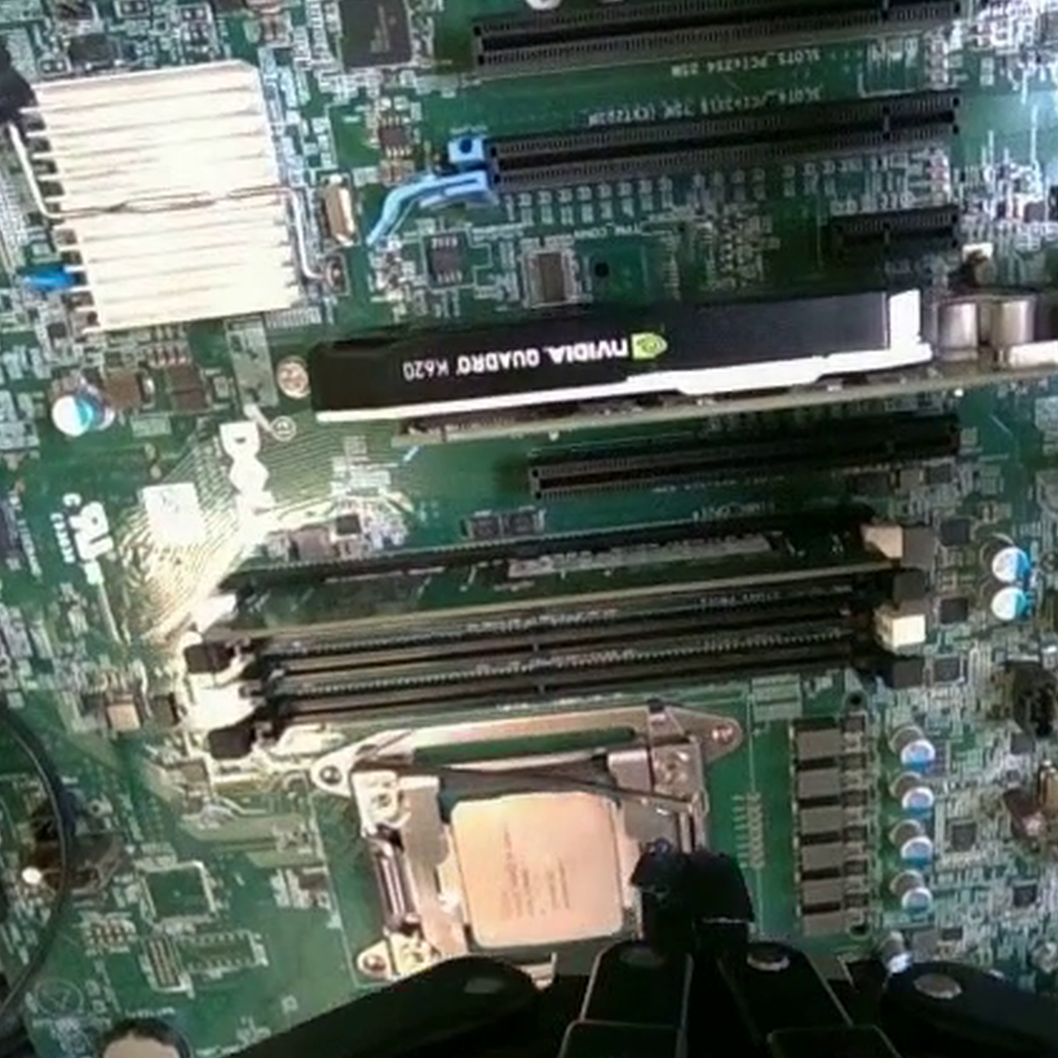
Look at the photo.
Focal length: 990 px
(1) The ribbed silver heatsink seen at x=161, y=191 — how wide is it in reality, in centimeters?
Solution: About 4.8 centimeters across.
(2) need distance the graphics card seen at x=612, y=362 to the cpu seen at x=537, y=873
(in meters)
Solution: That's roughly 0.143 meters.
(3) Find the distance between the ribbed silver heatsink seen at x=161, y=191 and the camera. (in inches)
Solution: Estimated at 7.2 inches.
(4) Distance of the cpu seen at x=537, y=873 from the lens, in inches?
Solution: Depth: 9.4 inches.
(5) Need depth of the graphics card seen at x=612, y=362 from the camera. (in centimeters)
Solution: About 13.7 centimeters from the camera.
